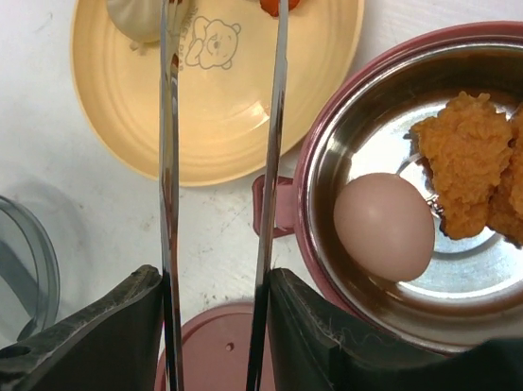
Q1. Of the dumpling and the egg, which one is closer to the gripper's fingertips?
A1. the egg

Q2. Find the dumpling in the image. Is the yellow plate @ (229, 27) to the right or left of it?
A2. right

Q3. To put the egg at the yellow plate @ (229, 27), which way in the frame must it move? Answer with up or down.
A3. up

